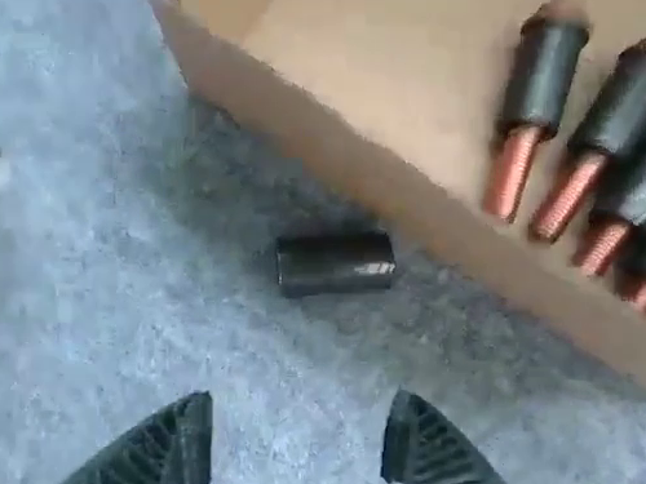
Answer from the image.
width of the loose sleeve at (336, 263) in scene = 20 mm
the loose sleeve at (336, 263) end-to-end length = 37 mm
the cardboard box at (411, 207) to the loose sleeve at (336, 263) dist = 31 mm
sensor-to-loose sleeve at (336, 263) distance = 183 mm
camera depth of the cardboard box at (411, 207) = 165 mm
